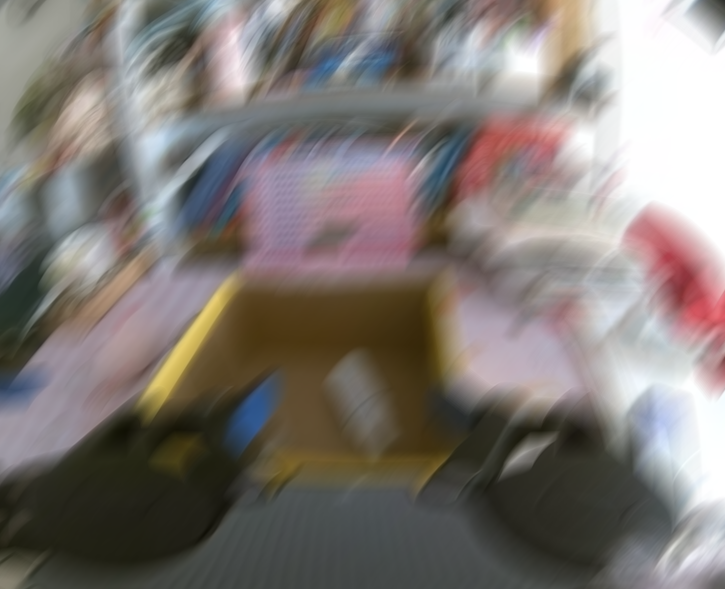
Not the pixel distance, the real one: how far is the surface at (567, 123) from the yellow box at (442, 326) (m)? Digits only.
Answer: 0.813
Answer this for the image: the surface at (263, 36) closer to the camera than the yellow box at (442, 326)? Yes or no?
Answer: No
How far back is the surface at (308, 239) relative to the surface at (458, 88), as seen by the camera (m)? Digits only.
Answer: 0.161
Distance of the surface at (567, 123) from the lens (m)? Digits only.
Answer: 0.680
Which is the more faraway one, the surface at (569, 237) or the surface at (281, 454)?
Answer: surface at (569, 237)
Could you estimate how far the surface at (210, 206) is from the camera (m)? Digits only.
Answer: 0.707
